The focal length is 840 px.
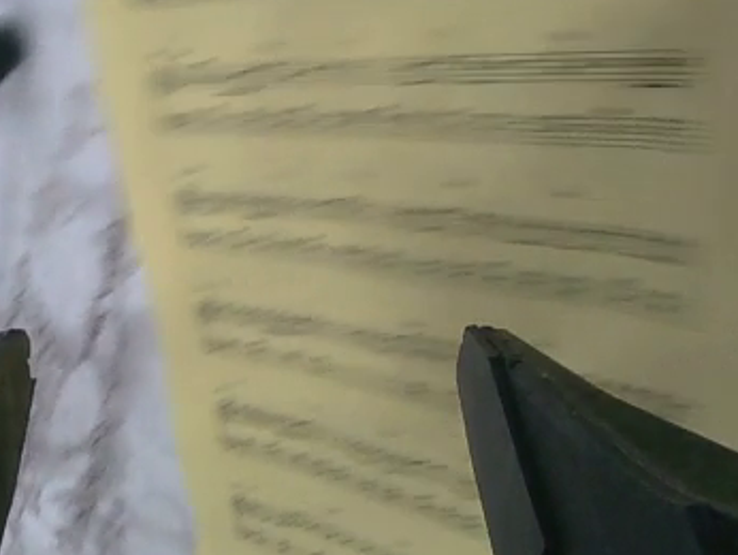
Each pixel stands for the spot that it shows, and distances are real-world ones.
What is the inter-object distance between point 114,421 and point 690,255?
263 millimetres

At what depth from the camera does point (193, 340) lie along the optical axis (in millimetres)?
316

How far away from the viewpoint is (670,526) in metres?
0.08

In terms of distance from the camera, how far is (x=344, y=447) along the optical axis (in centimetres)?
29.1

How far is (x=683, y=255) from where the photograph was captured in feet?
0.66

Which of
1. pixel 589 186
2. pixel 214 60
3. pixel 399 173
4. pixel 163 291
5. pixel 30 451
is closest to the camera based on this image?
pixel 589 186

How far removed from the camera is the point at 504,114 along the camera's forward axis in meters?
0.21

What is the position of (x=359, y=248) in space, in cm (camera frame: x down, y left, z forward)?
(-0.9, 0.3, 25.3)

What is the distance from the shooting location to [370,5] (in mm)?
220

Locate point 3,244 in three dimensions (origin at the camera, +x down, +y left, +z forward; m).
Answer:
(-0.015, 0.168, 0.369)

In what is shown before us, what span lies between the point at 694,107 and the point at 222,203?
152 mm

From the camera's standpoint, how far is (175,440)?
34.7 centimetres

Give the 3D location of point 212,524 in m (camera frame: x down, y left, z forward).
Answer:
(0.104, 0.067, 0.354)

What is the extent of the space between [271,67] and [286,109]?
13mm

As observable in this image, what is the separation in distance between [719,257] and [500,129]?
5.9 cm

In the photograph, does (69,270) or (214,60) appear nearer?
(214,60)

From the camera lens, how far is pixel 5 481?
129 millimetres

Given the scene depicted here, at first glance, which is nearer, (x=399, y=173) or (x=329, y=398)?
(x=399, y=173)

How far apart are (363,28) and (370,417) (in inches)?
4.94

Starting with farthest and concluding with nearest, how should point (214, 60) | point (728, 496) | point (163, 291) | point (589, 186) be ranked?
point (163, 291), point (214, 60), point (589, 186), point (728, 496)

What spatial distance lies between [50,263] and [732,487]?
0.32m

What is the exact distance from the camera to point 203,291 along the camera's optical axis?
0.30 metres

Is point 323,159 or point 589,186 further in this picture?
point 323,159
